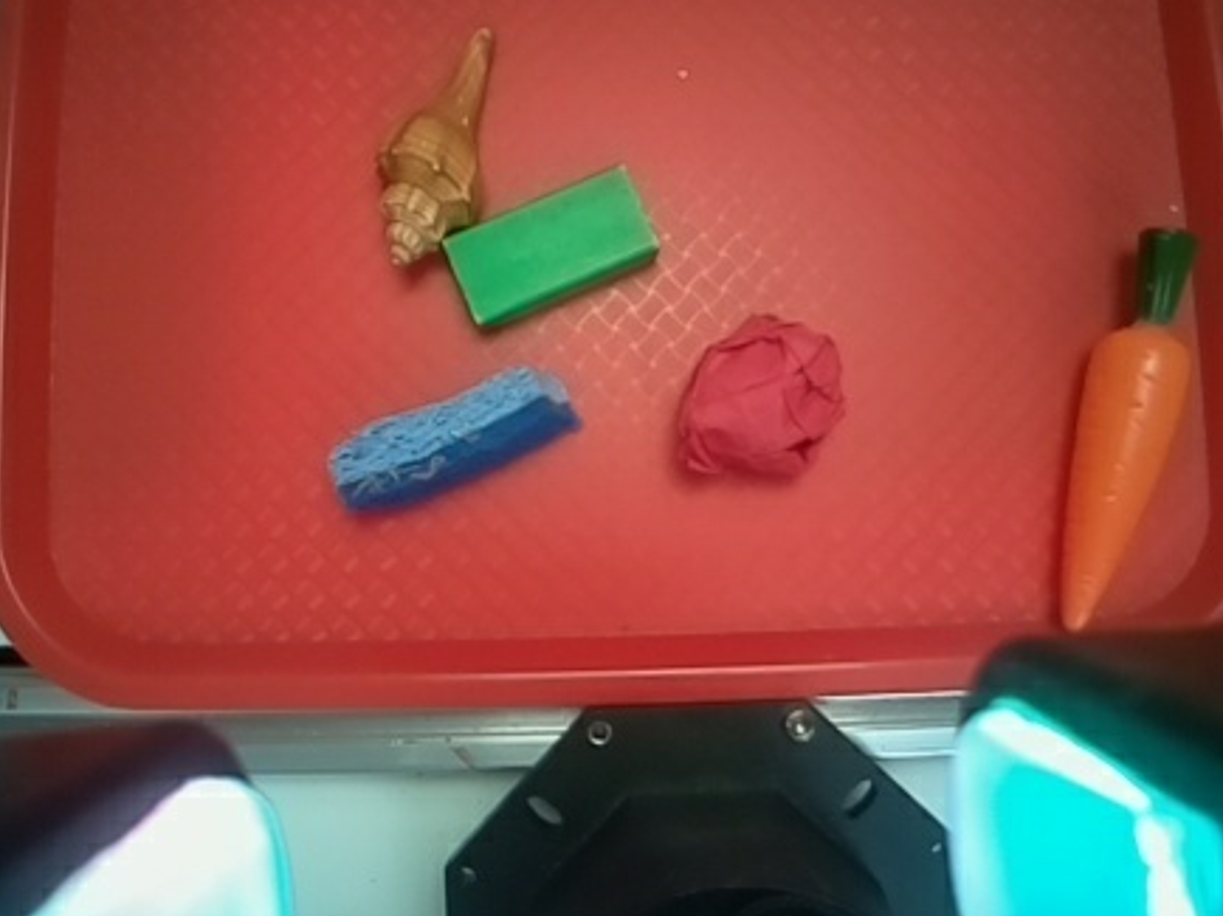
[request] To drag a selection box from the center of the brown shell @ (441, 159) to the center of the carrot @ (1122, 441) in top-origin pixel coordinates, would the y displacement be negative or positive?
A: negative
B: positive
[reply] B
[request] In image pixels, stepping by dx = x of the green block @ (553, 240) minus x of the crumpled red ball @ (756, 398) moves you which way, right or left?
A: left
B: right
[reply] A
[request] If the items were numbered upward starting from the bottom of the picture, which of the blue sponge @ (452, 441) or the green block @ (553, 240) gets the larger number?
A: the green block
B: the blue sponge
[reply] A
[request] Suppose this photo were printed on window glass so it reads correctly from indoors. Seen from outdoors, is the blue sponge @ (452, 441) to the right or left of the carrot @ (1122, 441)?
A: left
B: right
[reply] B
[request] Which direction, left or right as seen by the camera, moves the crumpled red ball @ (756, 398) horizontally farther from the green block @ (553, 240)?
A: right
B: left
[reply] A
